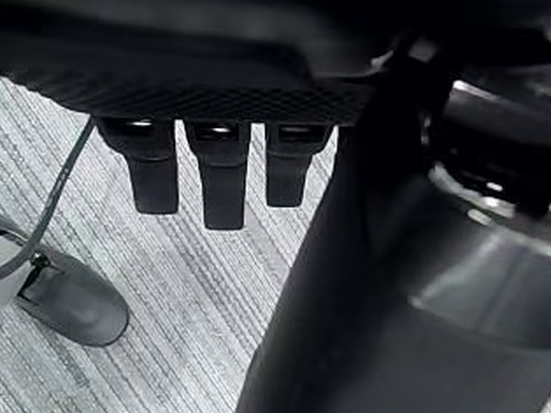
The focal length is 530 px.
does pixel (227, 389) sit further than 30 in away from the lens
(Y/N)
N
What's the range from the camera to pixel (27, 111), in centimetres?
55.3 cm
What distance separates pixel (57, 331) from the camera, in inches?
21.0 in
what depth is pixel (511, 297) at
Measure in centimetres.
6.3 cm
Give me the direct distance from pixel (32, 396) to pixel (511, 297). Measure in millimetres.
572 mm
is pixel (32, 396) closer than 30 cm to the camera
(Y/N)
N
